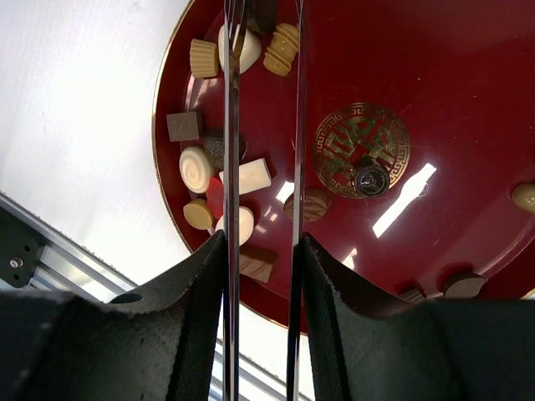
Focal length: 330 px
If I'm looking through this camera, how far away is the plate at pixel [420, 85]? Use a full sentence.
The camera sees the plate at pixel [420, 85] at a depth of 218 mm.
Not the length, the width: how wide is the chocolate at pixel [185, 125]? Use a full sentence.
Side to side, the width of the chocolate at pixel [185, 125] is about 25 mm.
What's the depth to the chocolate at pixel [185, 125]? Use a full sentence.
The chocolate at pixel [185, 125] sits 240 mm from the camera.
